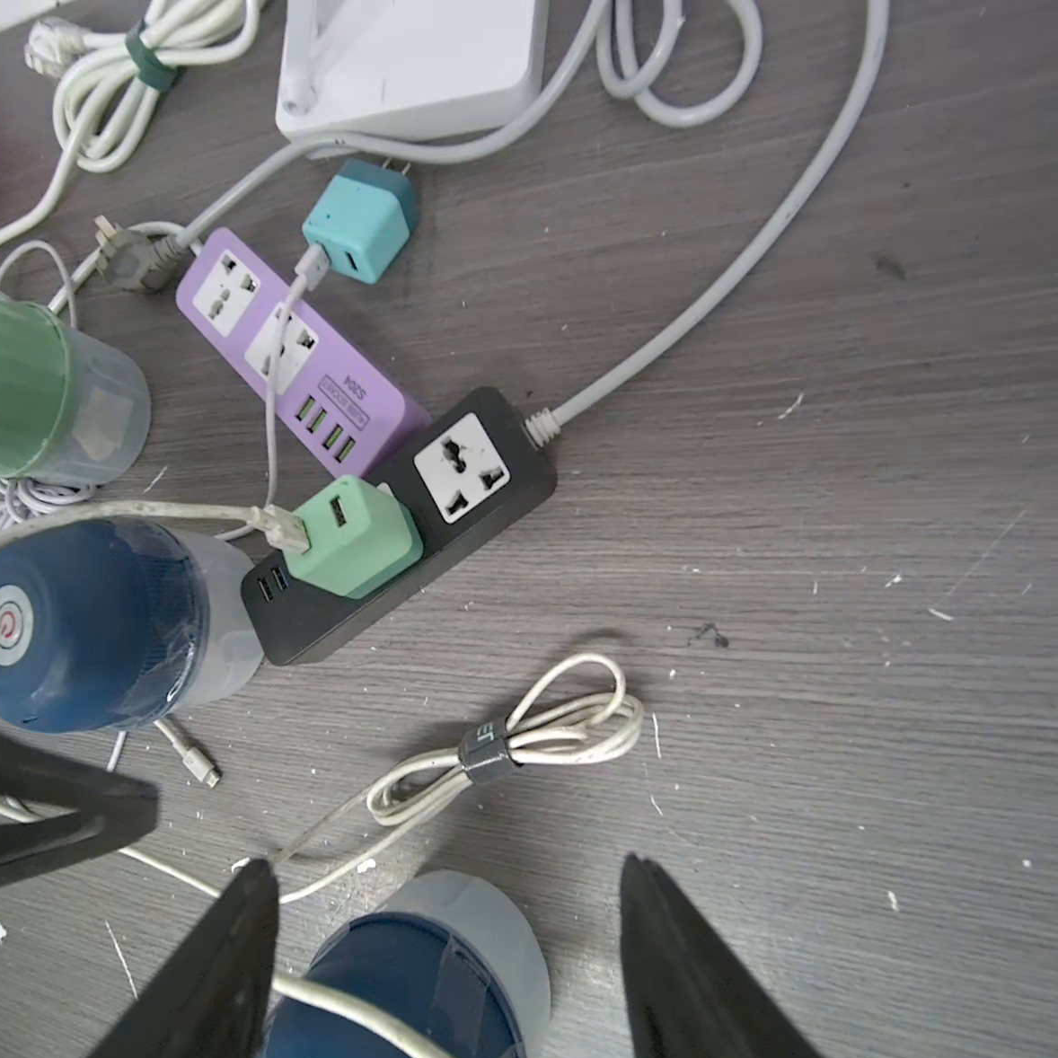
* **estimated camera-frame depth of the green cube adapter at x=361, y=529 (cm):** 21.7
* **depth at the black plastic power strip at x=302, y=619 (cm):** 25.5
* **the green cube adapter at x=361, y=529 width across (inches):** 1.8
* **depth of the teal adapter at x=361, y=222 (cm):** 28.8
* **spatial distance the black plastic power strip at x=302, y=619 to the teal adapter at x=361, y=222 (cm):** 17.7
